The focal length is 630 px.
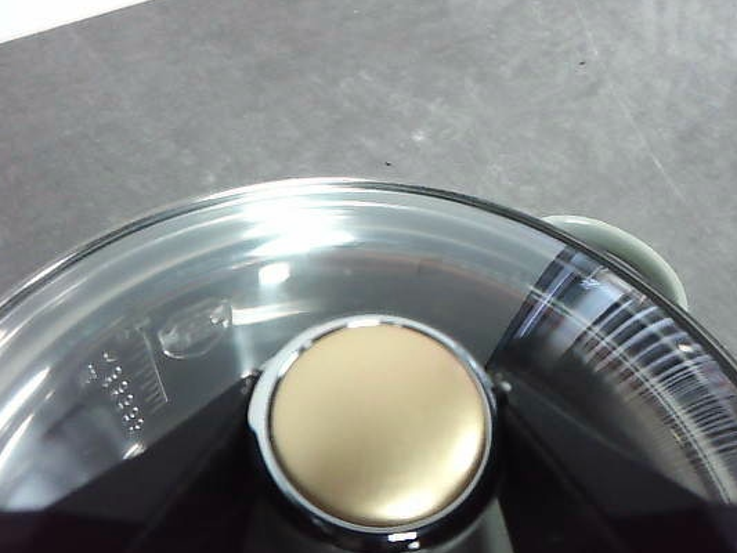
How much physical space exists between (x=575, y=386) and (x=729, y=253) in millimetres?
293

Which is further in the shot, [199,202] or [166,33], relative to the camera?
[166,33]

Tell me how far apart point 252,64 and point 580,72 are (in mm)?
272

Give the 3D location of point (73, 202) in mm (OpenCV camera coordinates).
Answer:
(-186, -47, 399)

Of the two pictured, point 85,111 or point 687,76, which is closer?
point 85,111

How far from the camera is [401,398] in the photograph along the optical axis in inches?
4.14

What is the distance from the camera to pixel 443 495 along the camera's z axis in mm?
97

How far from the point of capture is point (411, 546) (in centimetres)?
9.4

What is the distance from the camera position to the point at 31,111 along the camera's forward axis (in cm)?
45.4

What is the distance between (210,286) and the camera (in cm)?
18.0

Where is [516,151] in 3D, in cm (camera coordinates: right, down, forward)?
(10.8, -9.2, 45.7)

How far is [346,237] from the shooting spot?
0.617ft

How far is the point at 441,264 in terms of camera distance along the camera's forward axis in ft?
0.611

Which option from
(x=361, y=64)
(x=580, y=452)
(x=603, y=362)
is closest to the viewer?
(x=580, y=452)

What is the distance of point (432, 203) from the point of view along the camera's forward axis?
192 millimetres

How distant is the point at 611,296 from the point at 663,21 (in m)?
0.523

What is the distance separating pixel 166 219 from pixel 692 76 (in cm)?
50.5

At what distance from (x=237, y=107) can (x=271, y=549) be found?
0.409 metres

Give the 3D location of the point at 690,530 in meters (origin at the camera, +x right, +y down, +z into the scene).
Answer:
(0.033, 0.026, 0.065)

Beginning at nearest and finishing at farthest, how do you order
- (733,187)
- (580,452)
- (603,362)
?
(580,452) → (603,362) → (733,187)

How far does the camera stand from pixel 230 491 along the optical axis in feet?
0.367

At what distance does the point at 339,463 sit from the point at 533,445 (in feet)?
0.103

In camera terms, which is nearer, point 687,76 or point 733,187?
point 733,187
